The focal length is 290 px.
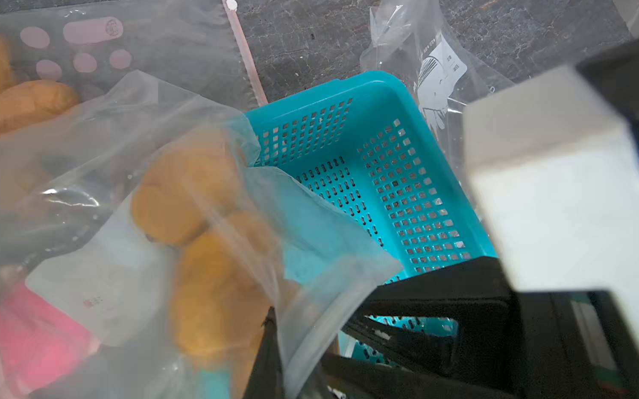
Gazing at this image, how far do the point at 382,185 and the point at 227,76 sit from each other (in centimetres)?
23.6

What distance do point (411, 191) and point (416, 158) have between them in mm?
38

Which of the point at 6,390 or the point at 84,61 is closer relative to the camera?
the point at 6,390

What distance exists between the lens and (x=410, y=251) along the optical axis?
0.362 meters

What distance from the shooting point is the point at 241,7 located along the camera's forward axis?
374 mm

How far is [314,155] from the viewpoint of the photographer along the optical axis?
1.173 feet

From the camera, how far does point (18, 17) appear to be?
288 mm

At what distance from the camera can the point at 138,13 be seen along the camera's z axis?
333 mm

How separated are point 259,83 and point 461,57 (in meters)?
0.308

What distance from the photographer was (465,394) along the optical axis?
92 millimetres

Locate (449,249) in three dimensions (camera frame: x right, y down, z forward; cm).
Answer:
(12.9, 4.5, 31.5)

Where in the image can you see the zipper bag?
[100, 198]

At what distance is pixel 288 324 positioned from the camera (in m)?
0.088

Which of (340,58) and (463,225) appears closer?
(463,225)

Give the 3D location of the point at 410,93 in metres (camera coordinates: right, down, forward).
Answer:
(0.099, -0.111, 0.321)

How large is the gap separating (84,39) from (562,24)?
758 millimetres

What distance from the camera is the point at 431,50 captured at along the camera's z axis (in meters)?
0.354
